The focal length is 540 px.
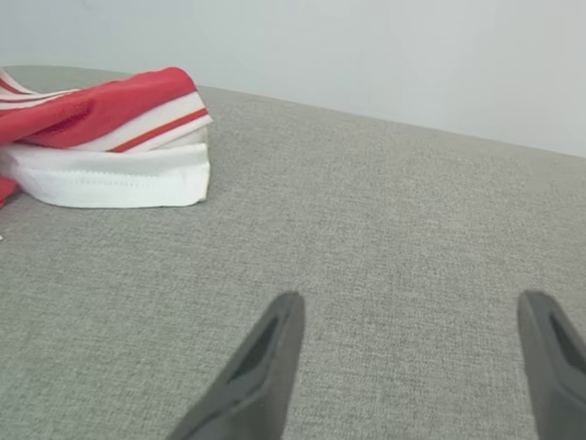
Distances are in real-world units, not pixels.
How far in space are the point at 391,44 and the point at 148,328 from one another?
0.47 meters

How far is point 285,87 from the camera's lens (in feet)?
2.08

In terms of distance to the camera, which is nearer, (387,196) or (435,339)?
(435,339)

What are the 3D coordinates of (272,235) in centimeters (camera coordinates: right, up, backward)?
(-0.9, -0.8, -27.4)

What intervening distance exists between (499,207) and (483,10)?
332 millimetres

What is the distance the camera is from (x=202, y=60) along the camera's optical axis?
64.1cm

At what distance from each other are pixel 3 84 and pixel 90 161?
0.10m

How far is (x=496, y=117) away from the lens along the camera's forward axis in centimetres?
60.3

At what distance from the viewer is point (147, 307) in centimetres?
23.1

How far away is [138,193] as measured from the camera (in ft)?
0.96

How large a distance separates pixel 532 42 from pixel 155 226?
0.47 metres

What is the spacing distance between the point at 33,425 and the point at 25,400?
12 mm

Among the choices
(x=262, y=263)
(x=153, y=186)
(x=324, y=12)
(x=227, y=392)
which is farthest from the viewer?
(x=324, y=12)

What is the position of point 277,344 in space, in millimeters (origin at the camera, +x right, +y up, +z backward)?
(-3, -22, -93)

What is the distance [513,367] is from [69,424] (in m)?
0.17

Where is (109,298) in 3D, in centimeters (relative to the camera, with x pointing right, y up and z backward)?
(-7.4, -3.3, -23.5)

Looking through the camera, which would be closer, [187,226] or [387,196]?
[187,226]

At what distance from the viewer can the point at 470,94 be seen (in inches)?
23.58

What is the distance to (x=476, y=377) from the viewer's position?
0.663ft

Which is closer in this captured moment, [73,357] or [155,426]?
[155,426]

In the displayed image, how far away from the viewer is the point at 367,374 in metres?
0.20

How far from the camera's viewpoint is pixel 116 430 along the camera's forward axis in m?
0.18

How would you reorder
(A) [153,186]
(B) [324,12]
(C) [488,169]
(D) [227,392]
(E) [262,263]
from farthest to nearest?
(B) [324,12] → (C) [488,169] → (A) [153,186] → (E) [262,263] → (D) [227,392]
